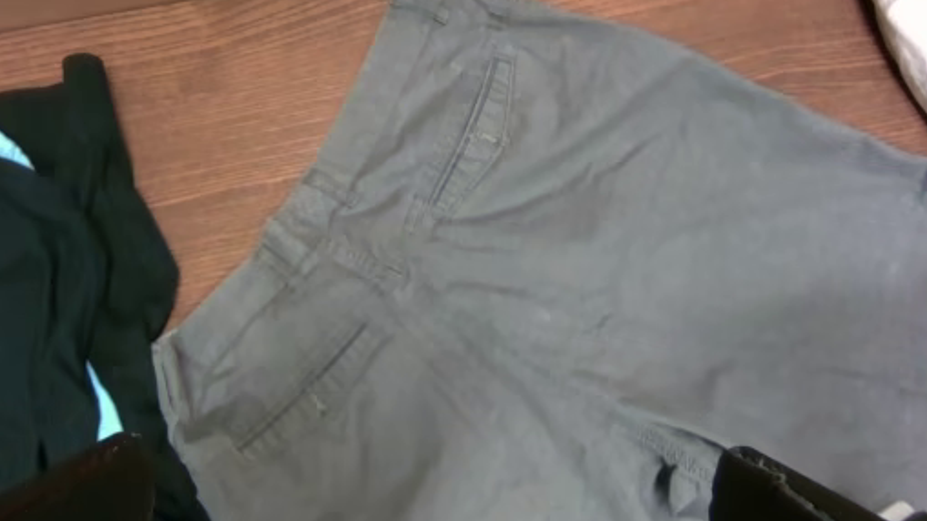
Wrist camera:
### Should a planner that only sees the left half of the picture be able to grasp the black garment seen at <15, 272>?
Yes.

### To retreat from the black garment seen at <15, 272>, should a gripper at the image's centre head left or right in the picture?
Right.

